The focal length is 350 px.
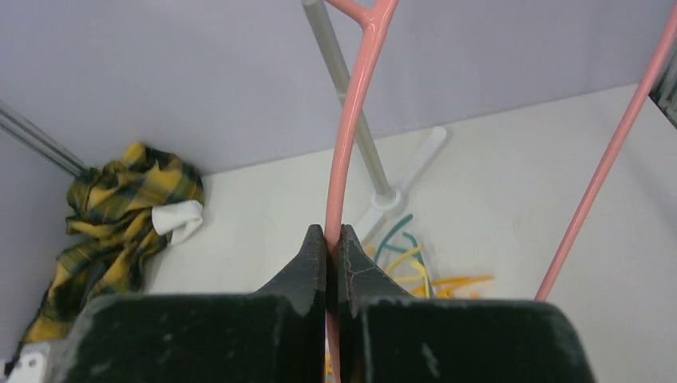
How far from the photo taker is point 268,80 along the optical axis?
0.629 m

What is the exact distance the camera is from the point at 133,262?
672 mm

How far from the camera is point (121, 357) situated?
31 mm

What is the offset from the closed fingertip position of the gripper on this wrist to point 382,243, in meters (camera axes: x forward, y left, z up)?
(0.422, -0.078, -0.068)

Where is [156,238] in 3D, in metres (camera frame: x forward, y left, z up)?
(0.708, 0.372, -0.095)

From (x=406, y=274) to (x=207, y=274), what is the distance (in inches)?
14.79

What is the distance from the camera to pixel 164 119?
706mm

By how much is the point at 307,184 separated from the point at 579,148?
485mm

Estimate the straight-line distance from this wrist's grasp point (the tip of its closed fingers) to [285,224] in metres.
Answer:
0.528

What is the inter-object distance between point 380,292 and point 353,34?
0.554 metres

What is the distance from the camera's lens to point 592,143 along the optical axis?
562 mm

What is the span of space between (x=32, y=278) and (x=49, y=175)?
0.724 feet

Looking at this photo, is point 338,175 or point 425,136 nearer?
point 338,175

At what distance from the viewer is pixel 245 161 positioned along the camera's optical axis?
79.9cm

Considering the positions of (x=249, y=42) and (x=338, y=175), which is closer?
(x=338, y=175)

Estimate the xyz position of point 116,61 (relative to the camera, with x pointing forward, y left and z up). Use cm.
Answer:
(60.4, 38.9, 23.1)

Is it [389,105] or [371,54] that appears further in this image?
[389,105]

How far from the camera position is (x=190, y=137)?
74.4cm

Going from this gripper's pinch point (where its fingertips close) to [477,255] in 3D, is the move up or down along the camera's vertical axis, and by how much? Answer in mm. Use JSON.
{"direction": "down", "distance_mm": 77}

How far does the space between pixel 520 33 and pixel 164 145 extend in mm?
727

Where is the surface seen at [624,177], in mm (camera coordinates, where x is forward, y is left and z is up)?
(513, -432, 23)

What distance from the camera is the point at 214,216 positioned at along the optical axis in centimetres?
74.4

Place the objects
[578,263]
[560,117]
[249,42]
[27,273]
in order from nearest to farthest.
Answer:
[578,263]
[249,42]
[560,117]
[27,273]

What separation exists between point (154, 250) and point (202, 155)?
0.231 meters

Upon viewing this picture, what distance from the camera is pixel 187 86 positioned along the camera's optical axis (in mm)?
642

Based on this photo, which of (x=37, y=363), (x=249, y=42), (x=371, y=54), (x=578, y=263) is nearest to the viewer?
(x=371, y=54)

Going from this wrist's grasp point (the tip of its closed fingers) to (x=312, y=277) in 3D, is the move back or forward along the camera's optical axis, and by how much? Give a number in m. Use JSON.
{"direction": "back", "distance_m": 0.061}
